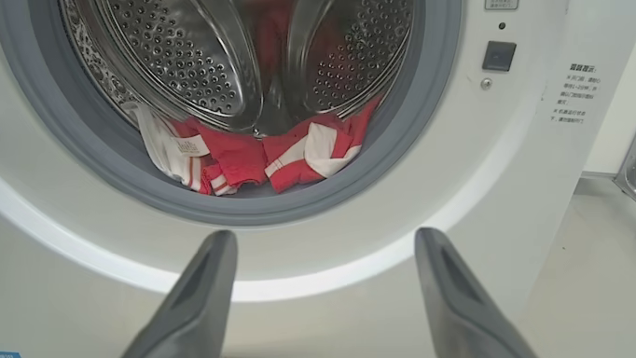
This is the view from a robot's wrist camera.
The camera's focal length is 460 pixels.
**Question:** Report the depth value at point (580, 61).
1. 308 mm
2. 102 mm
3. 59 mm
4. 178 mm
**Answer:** 1

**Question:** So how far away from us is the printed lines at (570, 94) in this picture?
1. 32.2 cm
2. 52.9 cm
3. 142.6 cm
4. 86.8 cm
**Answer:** 1

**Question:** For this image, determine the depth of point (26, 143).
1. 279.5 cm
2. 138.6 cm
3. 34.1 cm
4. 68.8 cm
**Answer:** 3

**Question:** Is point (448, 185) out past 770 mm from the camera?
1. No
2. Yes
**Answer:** 1

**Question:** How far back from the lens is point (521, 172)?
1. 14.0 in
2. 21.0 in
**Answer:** 1

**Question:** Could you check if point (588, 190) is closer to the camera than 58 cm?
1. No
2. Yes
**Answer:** 1

